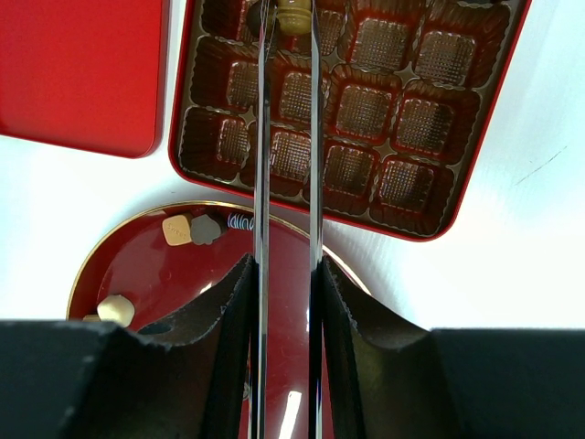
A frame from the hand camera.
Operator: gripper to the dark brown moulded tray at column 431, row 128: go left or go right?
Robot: The answer is right.
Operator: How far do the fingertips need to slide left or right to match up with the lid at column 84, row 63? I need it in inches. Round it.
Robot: 7 in to the left, roughly.
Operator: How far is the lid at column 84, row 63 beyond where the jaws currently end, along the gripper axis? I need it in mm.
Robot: About 203 mm.
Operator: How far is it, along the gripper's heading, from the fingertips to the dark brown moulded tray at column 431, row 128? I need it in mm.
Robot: 120 mm in the pointing direction.
